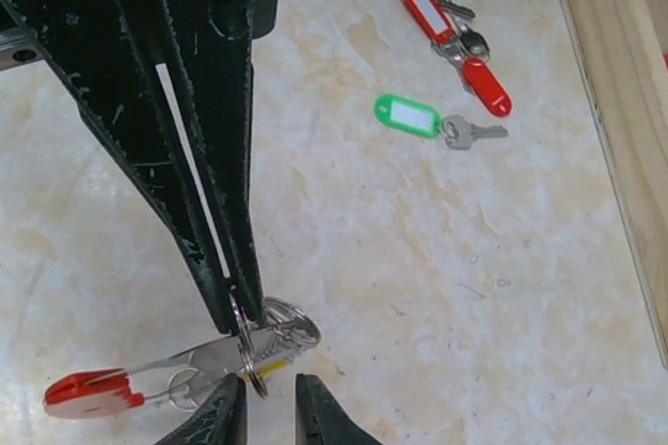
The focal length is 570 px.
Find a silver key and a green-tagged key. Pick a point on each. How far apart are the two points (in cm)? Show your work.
Silver key: pixel (460, 133), depth ≈ 38.8 cm
Green-tagged key: pixel (409, 115), depth ≈ 37.7 cm
Gap in the image plane ≈ 3.8 cm
Depth gap = 38.8 - 37.7 = 1.1 cm
Total distance = √(gap in the image plane² + depth gap²) = √(3.8² + 1.1²) = 4.0 cm
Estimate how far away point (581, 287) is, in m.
0.388
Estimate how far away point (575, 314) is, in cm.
38.1
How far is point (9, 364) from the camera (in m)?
0.273
